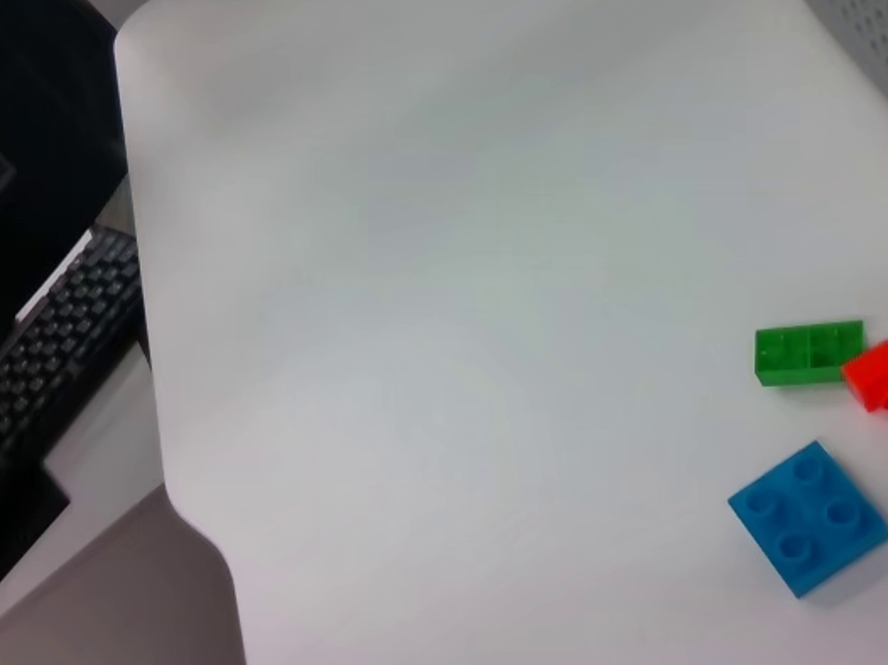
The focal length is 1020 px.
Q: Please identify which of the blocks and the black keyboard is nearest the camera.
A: The blocks.
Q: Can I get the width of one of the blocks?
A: ~3.1cm.
